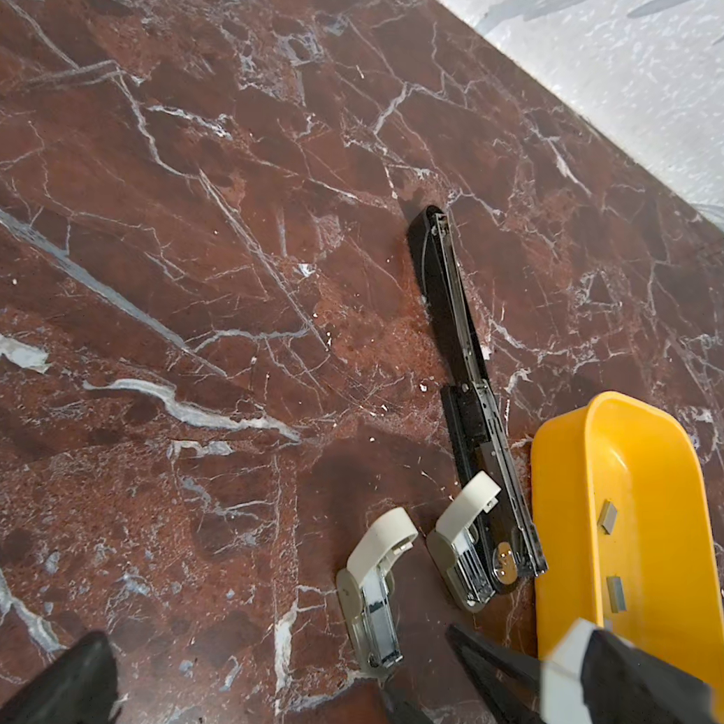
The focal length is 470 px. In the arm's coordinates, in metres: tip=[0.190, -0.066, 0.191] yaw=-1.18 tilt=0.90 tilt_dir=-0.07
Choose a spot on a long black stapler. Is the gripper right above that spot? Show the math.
Long black stapler: at (467, 379)
Going straight down, the gripper lands at: (167, 593)
Gap right in the image ≈ 0.199 m
Gap up in the image ≈ 0.136 m
Image right, in the arm's axes = (cos(yaw), sin(yaw)) = (cos(-1.18), sin(-1.18)) = (0.381, -0.925)
Image up, in the arm's axes = (-sin(yaw), cos(yaw)) = (0.925, 0.381)
Move = gap right × image right + gap up × image up = 0.199 × (0.381, -0.925) + 0.136 × (0.925, 0.381) = (0.202, -0.132) m
Target = tip + move = (0.190, -0.066) + (0.202, -0.132) = (0.392, -0.198) m
Length of the move = √(0.202² + (-0.132)²) = 0.241 m
Lined up (within 0.02 m)? 0.241 ≥ 0.02, so no
